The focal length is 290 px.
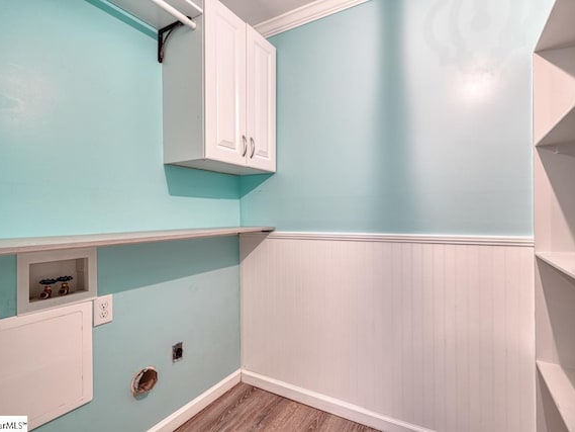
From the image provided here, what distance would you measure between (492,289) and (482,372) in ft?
1.32

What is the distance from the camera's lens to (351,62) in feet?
5.56

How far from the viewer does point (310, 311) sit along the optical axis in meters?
1.83

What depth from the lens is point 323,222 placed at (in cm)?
180

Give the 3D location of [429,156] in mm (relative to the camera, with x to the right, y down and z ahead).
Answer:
(746, -311, 1475)

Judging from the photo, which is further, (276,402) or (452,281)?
(276,402)

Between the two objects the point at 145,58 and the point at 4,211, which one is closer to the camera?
the point at 4,211

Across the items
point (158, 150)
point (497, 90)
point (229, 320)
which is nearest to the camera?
point (497, 90)

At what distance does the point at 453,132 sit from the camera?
1.42m

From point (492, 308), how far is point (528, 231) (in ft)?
1.29

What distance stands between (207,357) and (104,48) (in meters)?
1.79

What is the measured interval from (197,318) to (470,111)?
190cm

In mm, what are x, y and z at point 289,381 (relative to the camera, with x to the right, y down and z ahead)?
(18, 1094, 1910)

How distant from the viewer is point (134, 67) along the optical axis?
1501mm

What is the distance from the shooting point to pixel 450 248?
4.67 ft

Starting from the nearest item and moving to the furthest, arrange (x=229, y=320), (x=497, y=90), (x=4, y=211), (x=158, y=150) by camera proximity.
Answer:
1. (x=4, y=211)
2. (x=497, y=90)
3. (x=158, y=150)
4. (x=229, y=320)

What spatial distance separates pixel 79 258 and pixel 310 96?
151 centimetres

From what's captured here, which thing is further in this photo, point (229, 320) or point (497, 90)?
point (229, 320)

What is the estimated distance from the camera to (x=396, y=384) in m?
1.56

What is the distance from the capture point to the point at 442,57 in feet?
4.73

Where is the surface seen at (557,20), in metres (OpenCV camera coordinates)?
(0.94, -0.68, 0.96)

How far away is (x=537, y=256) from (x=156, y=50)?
6.82 feet

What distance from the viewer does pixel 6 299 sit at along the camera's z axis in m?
1.10
